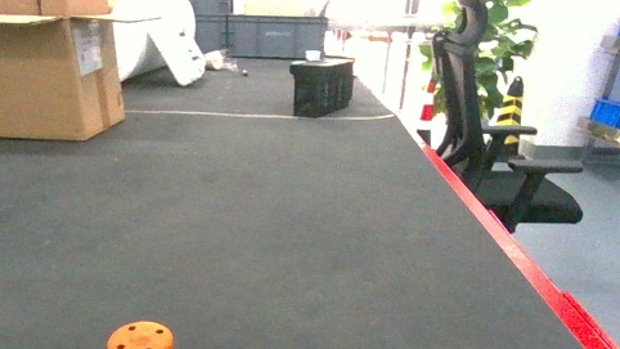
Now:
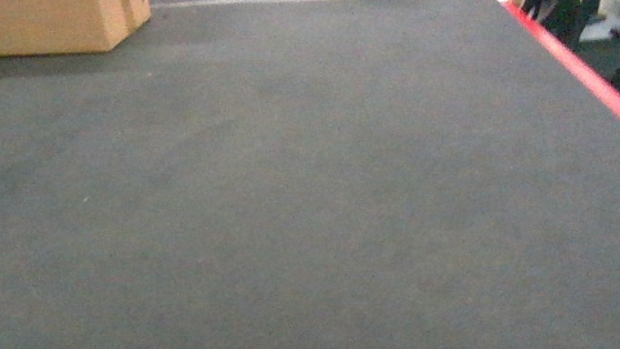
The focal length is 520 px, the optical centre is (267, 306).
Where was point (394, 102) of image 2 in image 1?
[308, 192]
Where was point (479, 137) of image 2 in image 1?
[366, 219]
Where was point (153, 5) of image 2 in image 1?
[129, 111]
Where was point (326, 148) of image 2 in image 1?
[247, 219]
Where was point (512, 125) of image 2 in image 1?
[394, 213]
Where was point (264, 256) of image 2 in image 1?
[183, 285]
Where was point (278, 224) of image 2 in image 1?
[198, 266]
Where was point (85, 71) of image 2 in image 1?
[61, 153]
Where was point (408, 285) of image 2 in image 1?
[287, 308]
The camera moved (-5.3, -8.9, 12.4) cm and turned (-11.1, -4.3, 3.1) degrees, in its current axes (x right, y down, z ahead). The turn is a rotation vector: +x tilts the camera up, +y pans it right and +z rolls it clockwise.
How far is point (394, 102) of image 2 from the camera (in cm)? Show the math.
Same point in image 1: (308, 192)
Lens distortion: small
With the camera's turn undone = (308, 192) rotated by (11.1, 4.3, -3.1) degrees = (342, 75)
Disparity in x = 342 - 394 = -52 px
Pixels from centre = 342 - 267 = 75 px
Depth = (focal length · move right - pixels from centre · move ahead) / disparity = (520 · (-5.3) - 75 · 12.4) / (-52) = (-2756 - 930) / (-52) = -3686 / (-52) = 70.9 cm
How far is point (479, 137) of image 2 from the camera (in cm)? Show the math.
Same point in image 1: (366, 219)
Lens distortion: small
With the camera's turn undone = (366, 219) rotated by (11.1, 4.3, -3.1) degrees = (406, 101)
Disparity in x = 406 - 479 = -73 px
Pixels from centre = 406 - 267 = 139 px
Depth = (focal length · move right - pixels from centre · move ahead) / disparity = (520 · (-5.3) - 139 · 12.4) / (-73) = (-2756 - 1723.6) / (-73) = -4479.6 / (-73) = 61.4 cm
